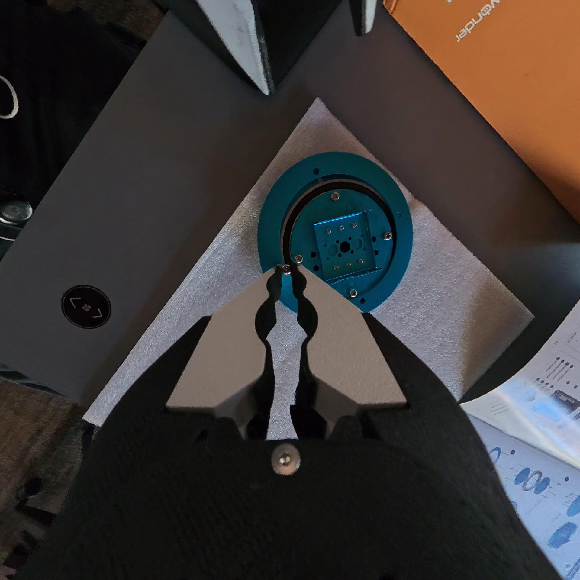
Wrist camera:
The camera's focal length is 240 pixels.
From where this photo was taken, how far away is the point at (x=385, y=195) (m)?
0.177 m
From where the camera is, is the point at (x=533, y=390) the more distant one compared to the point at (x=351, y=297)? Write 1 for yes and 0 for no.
1
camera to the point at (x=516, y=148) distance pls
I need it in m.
0.198 m
